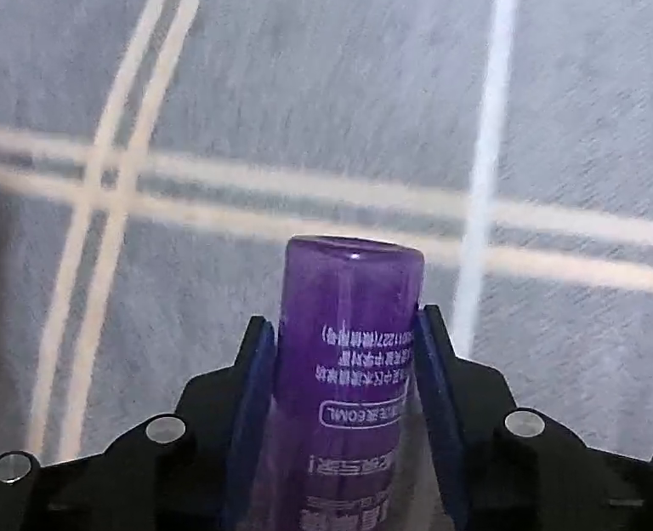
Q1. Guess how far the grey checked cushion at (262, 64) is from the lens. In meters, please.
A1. roughly 0.171 m

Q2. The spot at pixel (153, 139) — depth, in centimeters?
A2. roughly 17.1 cm

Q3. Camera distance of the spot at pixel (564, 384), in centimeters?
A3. roughly 14.6 cm

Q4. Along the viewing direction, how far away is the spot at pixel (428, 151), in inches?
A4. roughly 6.3 in

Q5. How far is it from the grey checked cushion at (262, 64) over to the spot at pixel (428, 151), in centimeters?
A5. roughly 6.5 cm

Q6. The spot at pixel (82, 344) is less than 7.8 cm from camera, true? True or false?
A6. false

